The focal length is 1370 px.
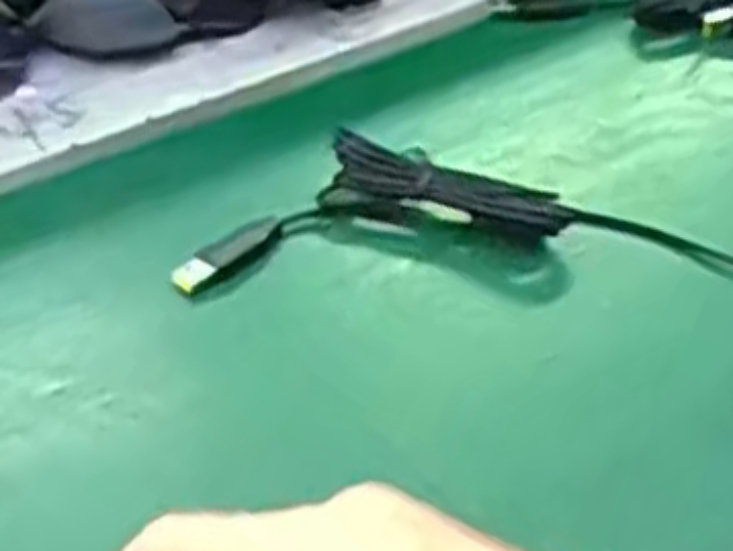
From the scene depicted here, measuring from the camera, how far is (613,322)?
0.525 metres

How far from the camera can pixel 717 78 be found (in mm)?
627

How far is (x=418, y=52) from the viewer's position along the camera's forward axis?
24.81 inches

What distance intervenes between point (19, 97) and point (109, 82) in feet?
0.123

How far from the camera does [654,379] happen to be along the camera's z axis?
0.518 metres

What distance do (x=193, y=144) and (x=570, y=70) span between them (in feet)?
0.564

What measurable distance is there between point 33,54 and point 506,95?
208 mm

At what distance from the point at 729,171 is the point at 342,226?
0.169 meters

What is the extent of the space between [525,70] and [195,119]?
149mm

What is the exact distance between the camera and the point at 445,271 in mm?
542

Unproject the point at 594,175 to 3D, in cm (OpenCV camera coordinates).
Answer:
(9.6, -4.2, 56.9)

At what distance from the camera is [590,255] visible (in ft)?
1.781

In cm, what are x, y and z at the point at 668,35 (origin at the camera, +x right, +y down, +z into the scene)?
(14.6, -11.6, 65.1)

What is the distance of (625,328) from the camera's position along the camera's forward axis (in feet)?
1.719

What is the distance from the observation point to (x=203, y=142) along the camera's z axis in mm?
600

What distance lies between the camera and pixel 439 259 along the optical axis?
0.542 m

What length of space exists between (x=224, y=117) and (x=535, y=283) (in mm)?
159

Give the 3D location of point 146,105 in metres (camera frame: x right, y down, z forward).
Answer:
(-0.093, -0.073, 0.597)
